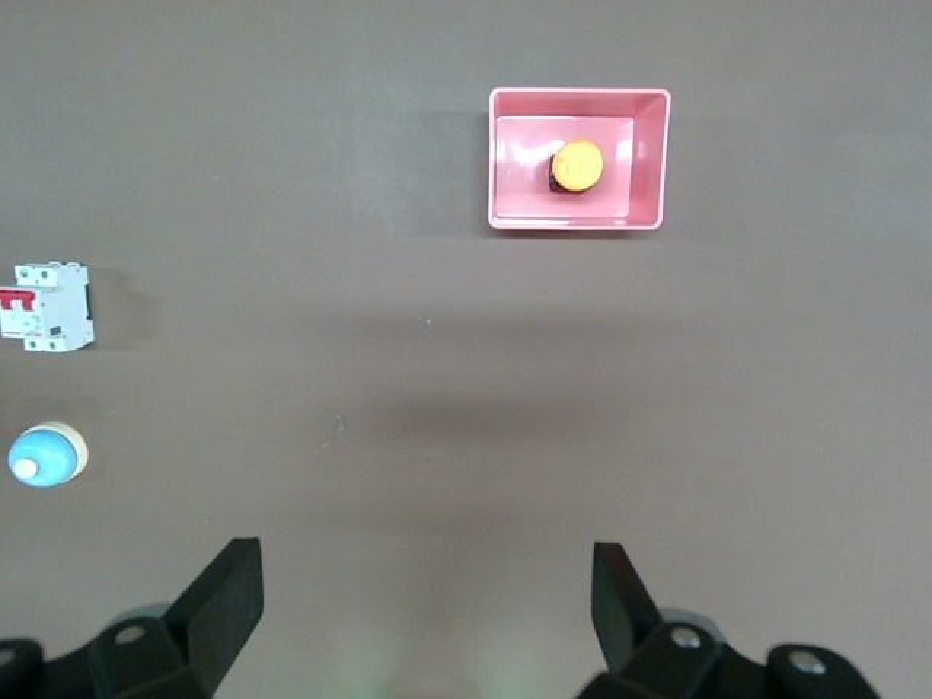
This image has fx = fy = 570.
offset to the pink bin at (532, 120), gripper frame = right by 71 mm / up by 227 mm / forward by 370 mm
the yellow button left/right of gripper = right
